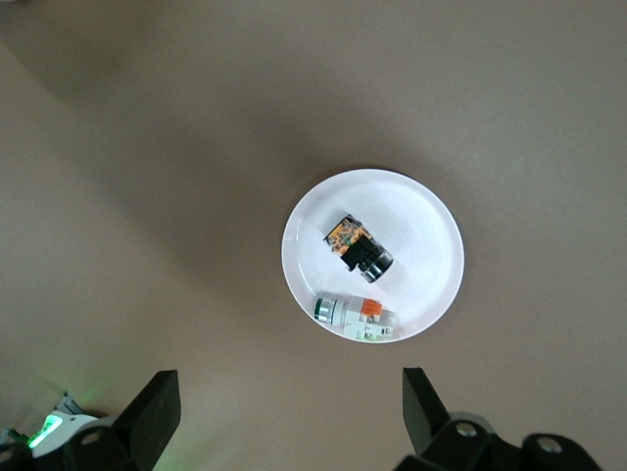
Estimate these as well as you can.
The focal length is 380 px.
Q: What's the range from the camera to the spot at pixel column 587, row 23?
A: ~307 millimetres
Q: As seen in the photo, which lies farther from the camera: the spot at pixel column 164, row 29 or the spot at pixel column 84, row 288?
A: the spot at pixel column 84, row 288
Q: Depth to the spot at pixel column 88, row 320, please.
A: ~520 millimetres
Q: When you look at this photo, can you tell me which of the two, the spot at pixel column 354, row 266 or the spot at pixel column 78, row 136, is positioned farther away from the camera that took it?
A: the spot at pixel column 78, row 136
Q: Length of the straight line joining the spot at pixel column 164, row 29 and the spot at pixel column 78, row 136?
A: ~168 millimetres
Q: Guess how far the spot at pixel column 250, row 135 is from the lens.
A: ~399 millimetres
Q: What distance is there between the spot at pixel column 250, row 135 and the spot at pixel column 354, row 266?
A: ~174 millimetres
